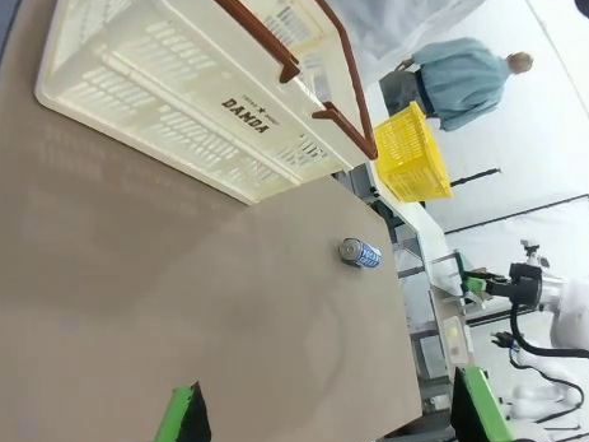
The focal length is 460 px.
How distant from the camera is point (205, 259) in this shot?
1.827 feet

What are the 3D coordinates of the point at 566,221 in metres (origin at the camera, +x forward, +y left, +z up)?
(3.283, -2.196, 0.040)

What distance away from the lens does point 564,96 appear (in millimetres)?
3374

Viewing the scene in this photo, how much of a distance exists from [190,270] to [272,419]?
228mm

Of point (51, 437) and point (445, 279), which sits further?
point (445, 279)

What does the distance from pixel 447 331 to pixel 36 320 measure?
8.947 ft

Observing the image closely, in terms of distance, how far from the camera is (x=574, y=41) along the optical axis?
3354mm

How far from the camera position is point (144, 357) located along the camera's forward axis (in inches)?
16.53

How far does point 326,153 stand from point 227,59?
8.66 inches

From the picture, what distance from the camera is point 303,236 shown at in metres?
0.829

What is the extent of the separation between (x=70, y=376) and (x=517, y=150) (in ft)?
12.831

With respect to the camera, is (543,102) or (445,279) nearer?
(445,279)

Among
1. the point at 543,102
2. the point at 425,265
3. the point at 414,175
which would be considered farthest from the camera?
the point at 543,102

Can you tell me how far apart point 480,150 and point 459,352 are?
182.9 centimetres

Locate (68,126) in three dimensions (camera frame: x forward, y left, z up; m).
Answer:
(0.417, 0.225, 0.097)

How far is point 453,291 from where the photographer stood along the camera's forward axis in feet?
10.236

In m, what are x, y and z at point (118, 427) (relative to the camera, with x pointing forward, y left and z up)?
(0.362, 0.159, -0.181)

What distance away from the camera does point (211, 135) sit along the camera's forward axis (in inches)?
19.56

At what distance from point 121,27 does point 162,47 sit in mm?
40

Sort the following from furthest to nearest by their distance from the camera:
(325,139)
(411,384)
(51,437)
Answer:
(411,384), (325,139), (51,437)

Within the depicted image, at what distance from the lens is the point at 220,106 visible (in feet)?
1.486

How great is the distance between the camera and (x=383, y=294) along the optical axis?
45.30 inches

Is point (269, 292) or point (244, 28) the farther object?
point (269, 292)
